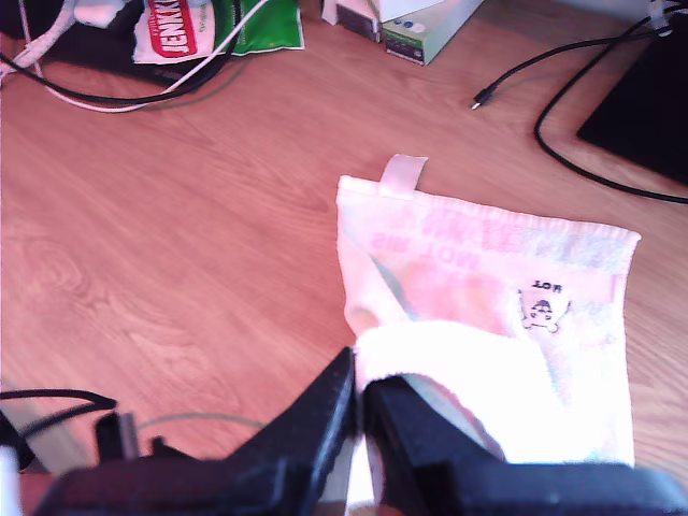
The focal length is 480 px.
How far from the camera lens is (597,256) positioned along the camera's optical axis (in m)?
0.35

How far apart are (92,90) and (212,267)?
29.8 centimetres

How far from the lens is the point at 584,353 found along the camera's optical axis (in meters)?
0.32

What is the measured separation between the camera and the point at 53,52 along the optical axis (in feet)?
1.91

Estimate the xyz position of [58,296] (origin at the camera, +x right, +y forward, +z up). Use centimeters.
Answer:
(-24.7, 41.3, -3.0)

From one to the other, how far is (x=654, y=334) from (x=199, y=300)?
1.070 ft

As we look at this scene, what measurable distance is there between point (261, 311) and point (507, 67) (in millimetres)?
319

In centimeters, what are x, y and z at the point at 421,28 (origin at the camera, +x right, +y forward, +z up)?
(6.6, 45.7, 21.7)

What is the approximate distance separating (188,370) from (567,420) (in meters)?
0.26

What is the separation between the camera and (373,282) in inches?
13.64

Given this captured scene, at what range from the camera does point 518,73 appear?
0.45 m

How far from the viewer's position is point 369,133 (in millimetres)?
446

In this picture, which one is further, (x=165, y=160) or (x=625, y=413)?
(x=165, y=160)

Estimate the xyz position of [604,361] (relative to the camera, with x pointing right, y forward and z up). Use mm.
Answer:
(163, 314, -65)

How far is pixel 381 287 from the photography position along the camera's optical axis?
1.112 ft

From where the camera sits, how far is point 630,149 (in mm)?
383

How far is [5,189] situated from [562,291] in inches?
20.64

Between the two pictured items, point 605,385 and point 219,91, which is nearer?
point 605,385

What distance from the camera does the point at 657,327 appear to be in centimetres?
31.9

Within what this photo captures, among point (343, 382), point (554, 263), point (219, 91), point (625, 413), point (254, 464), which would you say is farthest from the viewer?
point (219, 91)

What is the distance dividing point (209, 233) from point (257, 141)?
4.20 inches

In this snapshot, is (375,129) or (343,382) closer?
(343,382)

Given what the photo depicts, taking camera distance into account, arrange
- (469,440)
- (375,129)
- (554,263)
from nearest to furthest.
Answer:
(469,440)
(554,263)
(375,129)
